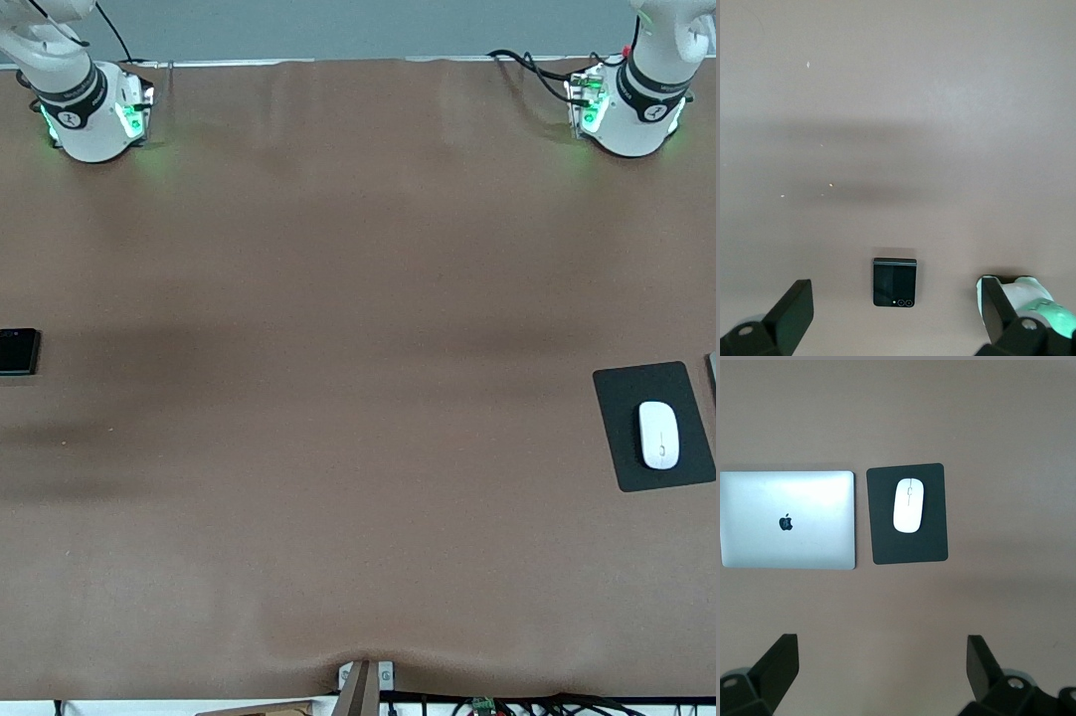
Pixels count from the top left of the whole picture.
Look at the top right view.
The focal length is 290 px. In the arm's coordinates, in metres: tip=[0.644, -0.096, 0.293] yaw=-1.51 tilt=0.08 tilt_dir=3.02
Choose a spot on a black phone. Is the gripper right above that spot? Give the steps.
Black phone: pixel (895, 282)
Where the gripper would land: (909, 181)
Offset right in the image ≈ -0.026 m
Offset up in the image ≈ -0.170 m
Image right, in the arm's axes = (cos(yaw), sin(yaw)) = (cos(-1.51), sin(-1.51)) = (0.061, -0.998)
Image up, in the arm's axes = (-sin(yaw), cos(yaw)) = (0.998, 0.061)
Move = offset right × image right + offset up × image up = -0.026 × (0.061, -0.998) + (-0.170) × (0.998, 0.061) = (-0.171, 0.016) m
New position = tip + move = (0.644, -0.096) + (-0.171, 0.016) = (0.473, -0.080) m
Distance to move = √((-0.171)² + 0.016²) = 0.172 m
Lined up (within 0.02 m)? 0.172 ≥ 0.02, so no
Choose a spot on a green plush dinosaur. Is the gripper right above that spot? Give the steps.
Green plush dinosaur: pixel (1036, 301)
Where the gripper would land: (909, 181)
Offset right in the image ≈ 0.163 m
Offset up in the image ≈ -0.135 m
Image right, in the arm's axes = (cos(yaw), sin(yaw)) = (cos(-1.51), sin(-1.51)) = (0.061, -0.998)
Image up, in the arm's axes = (-sin(yaw), cos(yaw)) = (0.998, 0.061)
Move = offset right × image right + offset up × image up = 0.163 × (0.061, -0.998) + (-0.135) × (0.998, 0.061) = (-0.125, -0.171) m
New position = tip + move = (0.644, -0.096) + (-0.125, -0.171) = (0.519, -0.267) m
Distance to move = √((-0.125)² + (-0.171)²) = 0.212 m
Lined up (within 0.02 m)? 0.212 ≥ 0.02, so no
